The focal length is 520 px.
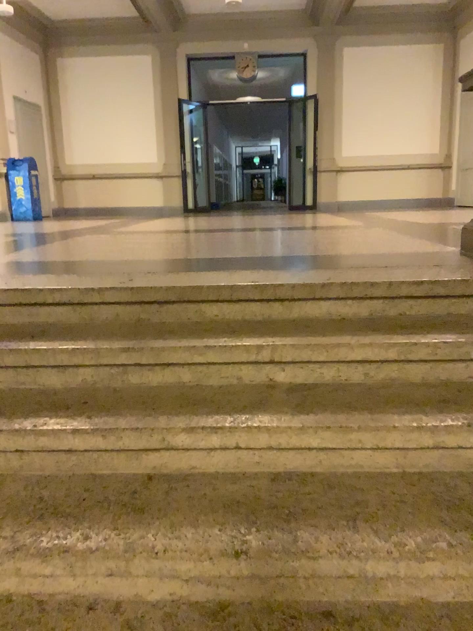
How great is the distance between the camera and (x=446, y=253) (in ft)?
8.89

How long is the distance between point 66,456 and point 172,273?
94cm

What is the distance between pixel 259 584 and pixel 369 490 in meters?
0.40

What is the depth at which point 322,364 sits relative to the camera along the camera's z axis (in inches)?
71.7

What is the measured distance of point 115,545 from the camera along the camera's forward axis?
4.09 ft

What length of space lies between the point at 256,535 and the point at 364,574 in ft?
0.88

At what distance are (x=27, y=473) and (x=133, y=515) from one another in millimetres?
418

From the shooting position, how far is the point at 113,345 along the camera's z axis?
1848 millimetres

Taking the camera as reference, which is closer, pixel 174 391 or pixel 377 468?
pixel 377 468

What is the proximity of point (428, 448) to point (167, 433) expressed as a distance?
0.76 m

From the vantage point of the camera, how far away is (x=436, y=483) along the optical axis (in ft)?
4.78

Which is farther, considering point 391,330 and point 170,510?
point 391,330

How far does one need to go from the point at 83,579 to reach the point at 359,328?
4.07ft

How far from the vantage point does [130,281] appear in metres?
2.20

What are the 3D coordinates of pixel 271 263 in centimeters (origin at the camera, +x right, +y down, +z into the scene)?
(17, -21, 248)

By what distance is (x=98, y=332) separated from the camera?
6.76 ft

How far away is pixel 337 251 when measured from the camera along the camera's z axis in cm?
306

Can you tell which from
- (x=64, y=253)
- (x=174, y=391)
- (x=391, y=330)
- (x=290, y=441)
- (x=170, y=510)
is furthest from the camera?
(x=64, y=253)

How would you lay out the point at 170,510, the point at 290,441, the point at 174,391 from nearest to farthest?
the point at 170,510 → the point at 290,441 → the point at 174,391

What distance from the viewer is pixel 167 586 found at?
1.25 metres

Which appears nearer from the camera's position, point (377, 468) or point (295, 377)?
point (377, 468)

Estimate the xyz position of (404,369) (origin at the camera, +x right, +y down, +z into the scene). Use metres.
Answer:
(0.58, 0.21, 1.79)

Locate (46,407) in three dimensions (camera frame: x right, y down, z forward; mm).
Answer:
(-622, 323, 1730)
